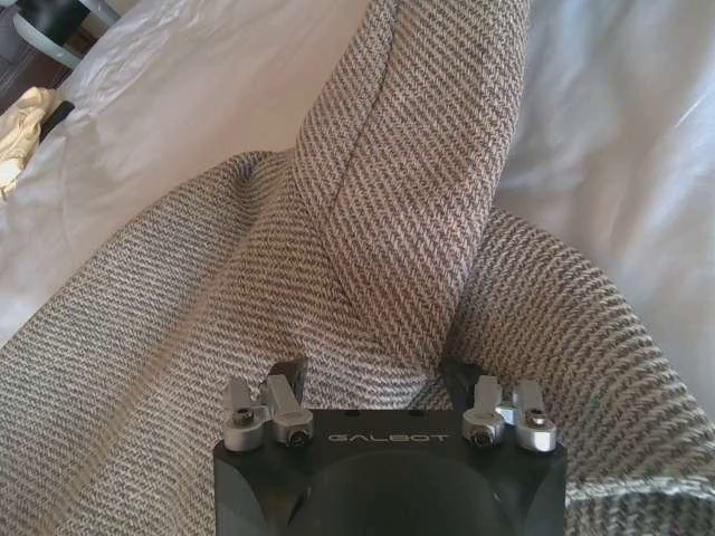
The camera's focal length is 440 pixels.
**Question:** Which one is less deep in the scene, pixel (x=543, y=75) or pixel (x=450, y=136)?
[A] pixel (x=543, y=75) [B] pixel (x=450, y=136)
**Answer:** B

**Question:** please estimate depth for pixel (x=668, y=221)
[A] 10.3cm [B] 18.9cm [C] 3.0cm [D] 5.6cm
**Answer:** B

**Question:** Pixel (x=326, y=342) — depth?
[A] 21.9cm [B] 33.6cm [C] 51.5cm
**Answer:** A

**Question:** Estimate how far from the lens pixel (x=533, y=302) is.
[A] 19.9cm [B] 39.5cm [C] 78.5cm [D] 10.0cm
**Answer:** A

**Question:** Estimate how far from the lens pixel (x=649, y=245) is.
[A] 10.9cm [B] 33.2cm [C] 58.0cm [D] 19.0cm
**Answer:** D

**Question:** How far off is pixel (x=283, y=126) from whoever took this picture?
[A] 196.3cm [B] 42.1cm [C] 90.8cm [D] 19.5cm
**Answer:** B

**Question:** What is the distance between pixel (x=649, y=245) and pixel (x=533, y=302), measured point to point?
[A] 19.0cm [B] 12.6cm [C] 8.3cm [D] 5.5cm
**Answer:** D

